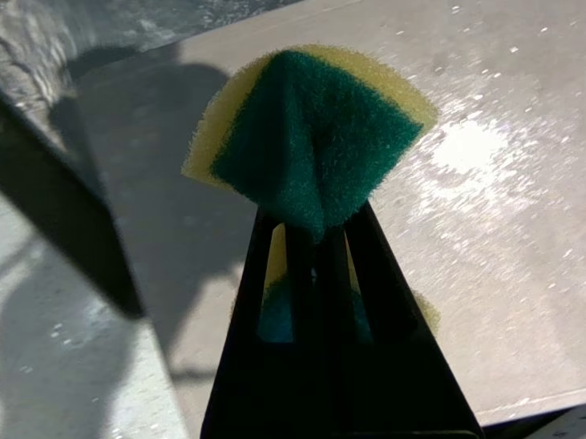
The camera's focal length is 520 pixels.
**Question:** Need depth of the wet board near (551, 229) from the camera. Round it. Don't use digits.
**Answer:** Eleven inches

**Question:** Need depth of the surface at (568, 438) from the camera. Round it. Don't use digits.
**Answer:** Seventeen inches

**Question:** Need depth of the surface at (176, 260) from the camera. Round it. Don't use digits.
**Answer:** Twelve inches

**Question:** Need depth of the surface at (90, 106) from the camera. Round it. Don't use digits.
**Answer:** Eleven inches

**Question:** Need depth of the surface at (567, 296) from the camera. Round it. Don't use digits.
**Answer:** Twelve inches

**Question:** Need depth of the surface at (67, 58) from the camera. Round it. Don't use digits.
**Answer:** Twenty-three inches

**Question:** What depth would a depth sensor at the camera report for the surface at (515, 123)? Round it. Don't use digits.
**Answer:** Eleven inches

**Question:** How far back from the lens is the surface at (183, 257)? Round it. Don't use digits.
**Answer:** Twelve inches

